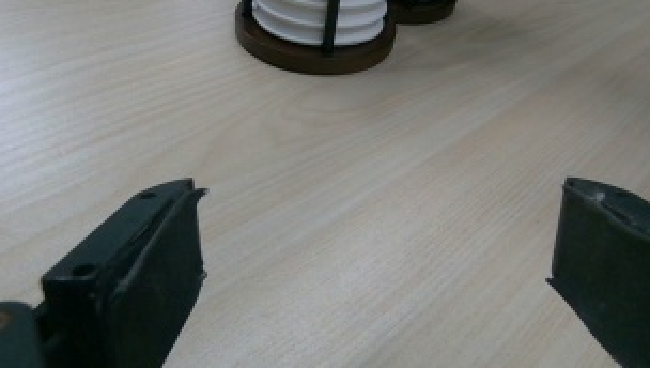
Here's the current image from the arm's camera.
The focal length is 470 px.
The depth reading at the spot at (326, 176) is 8.5 in.
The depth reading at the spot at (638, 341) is 2.9 in.
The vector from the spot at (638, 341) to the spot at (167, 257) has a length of 3.1 in.
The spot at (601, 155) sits 9.8 in from the camera.
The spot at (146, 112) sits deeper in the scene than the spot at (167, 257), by 6.1 in.
